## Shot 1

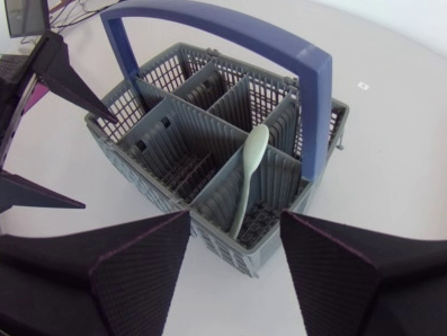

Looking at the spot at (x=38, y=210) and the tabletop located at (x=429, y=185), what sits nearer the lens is the tabletop located at (x=429, y=185).
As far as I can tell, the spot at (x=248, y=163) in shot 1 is 18.8cm from the camera.
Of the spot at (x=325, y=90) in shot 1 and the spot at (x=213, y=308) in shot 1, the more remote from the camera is the spot at (x=213, y=308) in shot 1.
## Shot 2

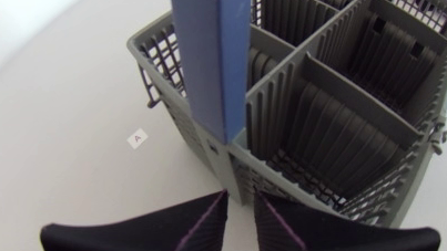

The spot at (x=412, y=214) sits 16.4cm from the camera.
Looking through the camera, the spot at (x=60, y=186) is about 21.4cm away.
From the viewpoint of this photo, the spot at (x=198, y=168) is 21.0cm away.
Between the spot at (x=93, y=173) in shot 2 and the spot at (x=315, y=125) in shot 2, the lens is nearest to the spot at (x=315, y=125) in shot 2.
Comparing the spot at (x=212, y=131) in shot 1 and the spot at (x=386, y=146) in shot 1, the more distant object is the spot at (x=386, y=146) in shot 1.
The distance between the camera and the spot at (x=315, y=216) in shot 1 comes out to 27.1cm.
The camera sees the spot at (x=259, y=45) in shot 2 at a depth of 14.5cm.
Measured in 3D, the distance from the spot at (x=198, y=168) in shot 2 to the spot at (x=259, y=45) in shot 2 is 11.4cm.
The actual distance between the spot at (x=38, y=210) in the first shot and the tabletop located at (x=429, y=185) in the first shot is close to 57.7cm.
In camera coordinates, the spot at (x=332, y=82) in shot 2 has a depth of 12.1cm.
